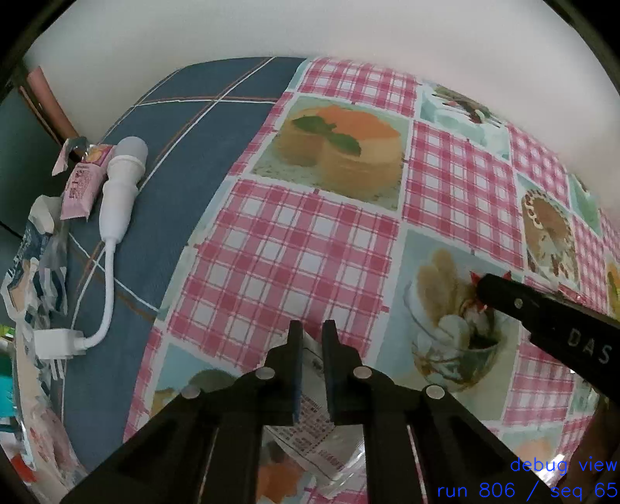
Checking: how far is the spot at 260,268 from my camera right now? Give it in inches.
5.7 inches

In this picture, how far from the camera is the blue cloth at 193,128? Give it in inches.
7.9 inches

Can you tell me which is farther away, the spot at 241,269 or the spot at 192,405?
The spot at 241,269

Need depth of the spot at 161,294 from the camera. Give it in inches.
5.6 inches

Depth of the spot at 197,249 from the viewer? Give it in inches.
6.0 inches

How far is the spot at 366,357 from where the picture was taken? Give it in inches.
5.0 inches

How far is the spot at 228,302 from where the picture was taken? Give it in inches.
5.5 inches

